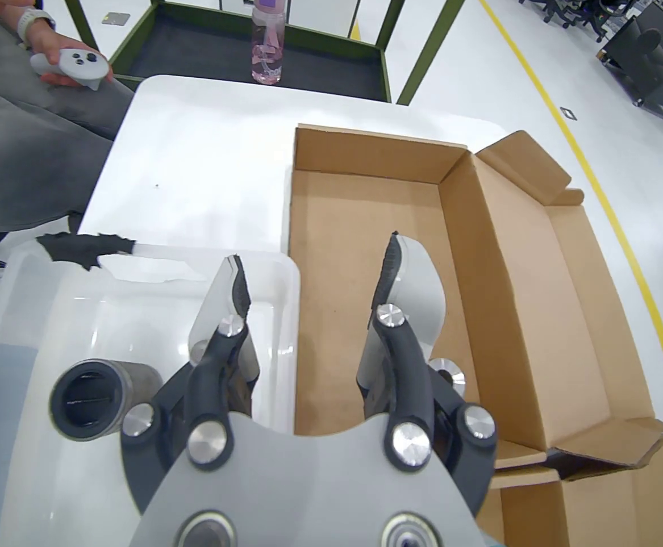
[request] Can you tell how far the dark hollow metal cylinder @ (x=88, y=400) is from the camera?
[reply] It's 0.177 meters away.
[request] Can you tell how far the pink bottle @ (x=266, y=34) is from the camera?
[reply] It's 0.557 meters away.
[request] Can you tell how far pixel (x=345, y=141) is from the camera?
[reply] It's 0.304 meters away.
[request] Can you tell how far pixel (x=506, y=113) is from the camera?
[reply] It's 1.539 meters away.
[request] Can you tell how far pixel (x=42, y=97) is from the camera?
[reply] It's 0.367 meters away.
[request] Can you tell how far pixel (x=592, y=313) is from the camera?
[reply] It's 0.362 meters away.
